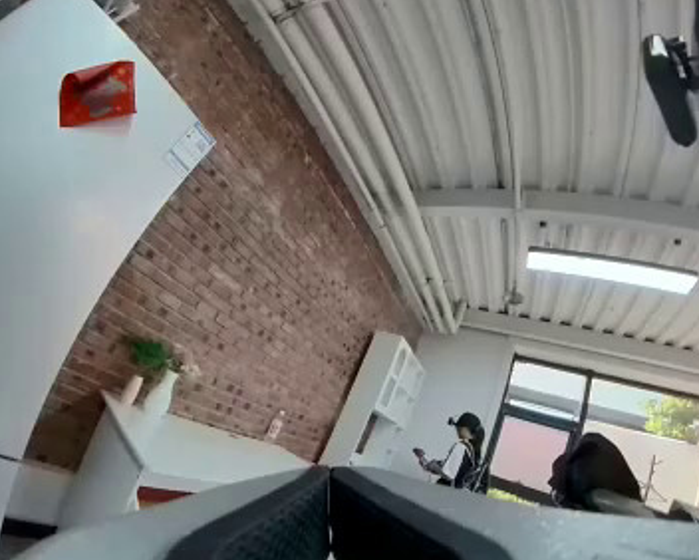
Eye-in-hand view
Find the real distance, not the image one, between the surface at [155, 231] and the surface at [555, 473]. Measure in metres. Just the number. Answer: 1.36
Out of the surface at [578, 465] and the surface at [437, 195], which is closer in? Answer: surface at [578, 465]
Who's closer to the camera, the surface at [471, 322] or the surface at [155, 231]? Answer: surface at [155, 231]
the depth at the surface at [368, 199] in metres? Just the number. Answer: 2.09
Tell me the depth offset from the surface at [555, 473] to the surface at [360, 215]. Measure in metres. Just the number. Answer: 2.07
